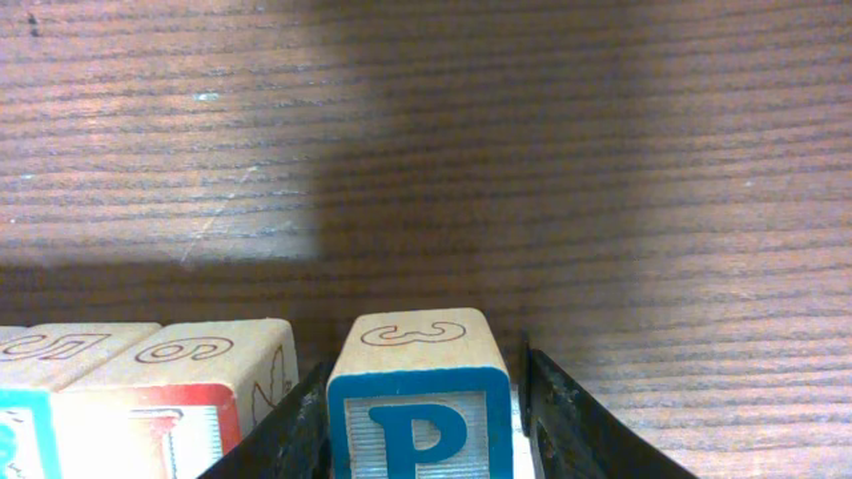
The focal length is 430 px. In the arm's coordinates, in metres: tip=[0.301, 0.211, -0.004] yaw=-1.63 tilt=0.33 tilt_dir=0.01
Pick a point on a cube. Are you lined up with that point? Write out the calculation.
Cube: pixel (418, 381)
Going straight down, the gripper lands at: (421, 395)
Gap right in the image: about 0.000 m
Gap up in the image: about 0.013 m
Image right, in the arm's axes = (cos(yaw), sin(yaw)) = (cos(-1.63), sin(-1.63)) = (-0.059, -0.998)
Image up, in the arm's axes = (-sin(yaw), cos(yaw)) = (0.998, -0.059)
Move = gap right * image right + gap up * image up = 0.000 * (-0.059, -0.998) + 0.013 * (0.998, -0.059) = (0.013, -0.001) m
Target = tip + move = (0.301, 0.211) + (0.013, -0.001) = (0.314, 0.210) m
Distance to move = sqrt(0.013^2 + (-0.001)^2) = 0.013 m
Lined up (within 0.02 m)? 0.013 < 0.02, so yes
